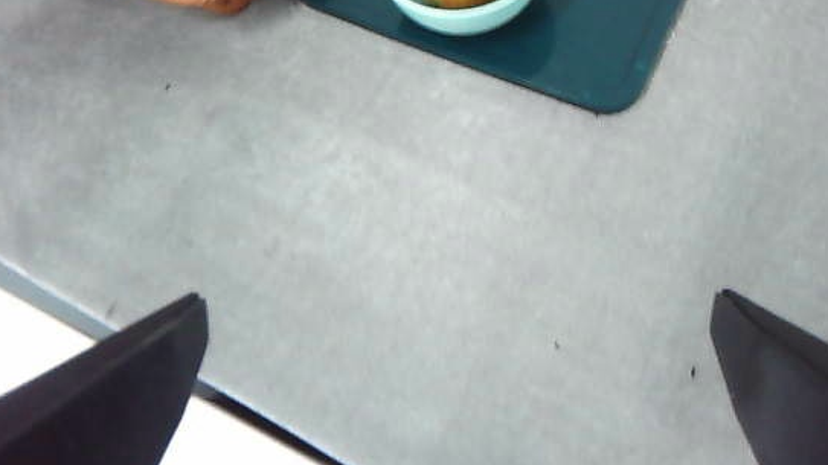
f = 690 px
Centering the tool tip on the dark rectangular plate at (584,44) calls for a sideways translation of 84 mm to the right.
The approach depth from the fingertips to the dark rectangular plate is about 352 mm.
